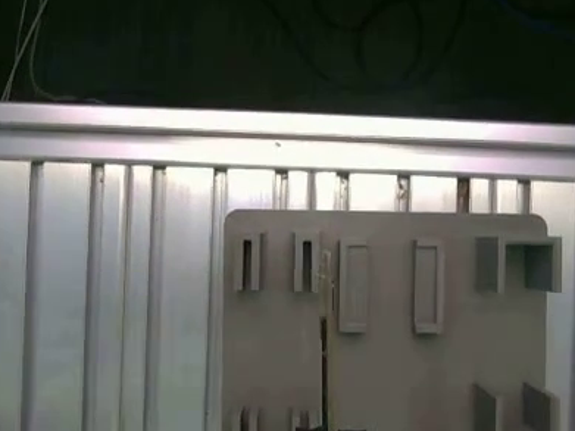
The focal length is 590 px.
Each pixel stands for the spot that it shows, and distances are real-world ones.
Q1. Measure how far the spot at [299, 27] and the spot at [172, 384] are from each other.
A1. Approximately 99.2 cm.

Q2. Are the camera and the spot at [299, 27] separated by more than 50 cm?
A2. Yes.

Q3. In this picture, how far from the camera is the spot at [403, 353]?
A3. Approximately 36.9 cm.

Q4. how far between the spot at [150, 180] and the spot at [68, 99]
A4. Approximately 93.4 cm.

Q5. Distance of the spot at [68, 99] from the lens?
A5. Approximately 121.4 cm.

Q6. how far the spot at [327, 189] from the spot at [403, 353]
A6. Approximately 11.7 cm.

